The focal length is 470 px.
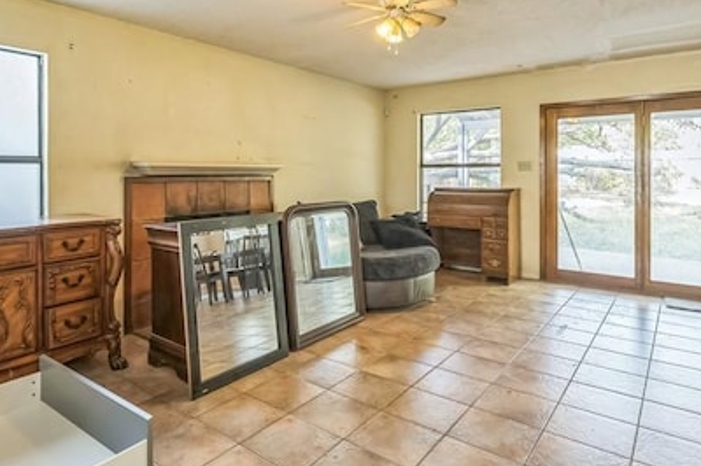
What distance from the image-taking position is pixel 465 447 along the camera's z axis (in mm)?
2382

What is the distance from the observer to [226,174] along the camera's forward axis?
4.42 m

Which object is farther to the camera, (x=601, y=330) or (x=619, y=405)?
(x=601, y=330)

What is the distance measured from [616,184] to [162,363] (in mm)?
5036

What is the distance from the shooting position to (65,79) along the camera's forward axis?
10.3ft

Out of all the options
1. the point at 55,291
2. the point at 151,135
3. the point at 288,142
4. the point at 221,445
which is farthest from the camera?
the point at 288,142

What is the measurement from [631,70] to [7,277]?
6005 mm

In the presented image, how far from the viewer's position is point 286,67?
517 centimetres

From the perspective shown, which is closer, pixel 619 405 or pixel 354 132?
pixel 619 405

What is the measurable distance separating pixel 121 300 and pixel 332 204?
195cm

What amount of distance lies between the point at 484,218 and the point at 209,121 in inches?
135

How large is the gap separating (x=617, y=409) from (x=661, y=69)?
3.89 m

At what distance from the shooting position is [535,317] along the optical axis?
4.49 metres

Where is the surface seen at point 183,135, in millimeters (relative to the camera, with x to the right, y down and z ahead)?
(-1557, -901, 4051)

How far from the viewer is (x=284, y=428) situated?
244 centimetres

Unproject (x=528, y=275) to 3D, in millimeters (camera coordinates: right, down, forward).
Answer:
(2111, 492, 6126)

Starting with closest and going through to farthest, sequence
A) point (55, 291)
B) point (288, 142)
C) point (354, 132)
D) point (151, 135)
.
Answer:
1. point (55, 291)
2. point (151, 135)
3. point (288, 142)
4. point (354, 132)

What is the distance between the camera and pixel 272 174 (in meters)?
5.03

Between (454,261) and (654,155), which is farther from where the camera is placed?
(454,261)

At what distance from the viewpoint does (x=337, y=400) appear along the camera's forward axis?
2.77 m

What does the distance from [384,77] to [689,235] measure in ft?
12.0

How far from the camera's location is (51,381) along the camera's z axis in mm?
2395

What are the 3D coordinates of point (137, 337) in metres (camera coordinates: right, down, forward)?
(-1.74, 0.84, 3.62)
